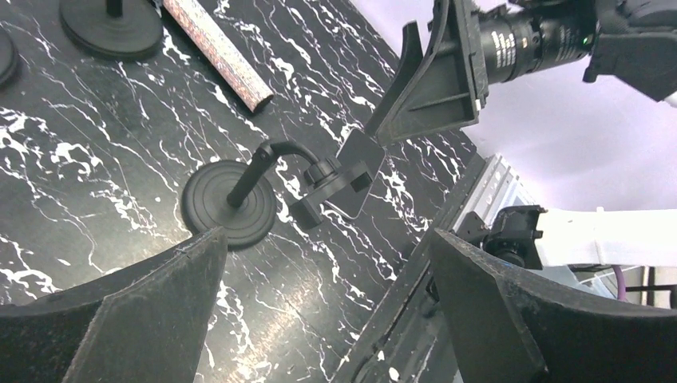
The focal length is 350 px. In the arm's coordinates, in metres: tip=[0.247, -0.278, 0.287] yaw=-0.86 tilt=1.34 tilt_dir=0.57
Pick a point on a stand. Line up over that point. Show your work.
Stand: pixel (111, 27)
Where the gripper would land: (202, 302)
Gap right in the picture ≈ -0.155 m
Gap up in the picture ≈ 0.305 m
Picture right, in the arm's axes = (cos(yaw), sin(yaw)) = (cos(-0.86), sin(-0.86)) = (0.652, -0.758)
Picture up, in the arm's axes = (-sin(yaw), cos(yaw)) = (0.758, 0.652)
Move = gap right × picture right + gap up × picture up = -0.155 × (0.652, -0.758) + 0.305 × (0.758, 0.652) = (0.130, 0.316) m
Target = tip + move = (0.247, -0.278) + (0.130, 0.316) = (0.377, 0.038) m
Distance to move = √(0.130² + 0.316²) = 0.342 m
Lined up before moving (within 0.02 m)? 0.342 ≥ 0.02, so no
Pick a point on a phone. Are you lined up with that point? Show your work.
Phone: pixel (360, 149)
Where the gripper would land: (202, 302)
Gap right in the picture ≈ 0.202 m
Gap up in the picture ≈ 0.243 m
Picture right, in the arm's axes = (cos(yaw), sin(yaw)) = (cos(-0.86), sin(-0.86)) = (0.652, -0.758)
Picture up, in the arm's axes = (-sin(yaw), cos(yaw)) = (0.758, 0.652)
Move = gap right × picture right + gap up × picture up = 0.202 × (0.652, -0.758) + 0.243 × (0.758, 0.652) = (0.316, 0.005) m
Target = tip + move = (0.247, -0.278) + (0.316, 0.005) = (0.563, -0.273) m
Distance to move = √(0.316² + 0.005²) = 0.316 m
Lined up (within 0.02 m)? 0.316 ≥ 0.02, so no
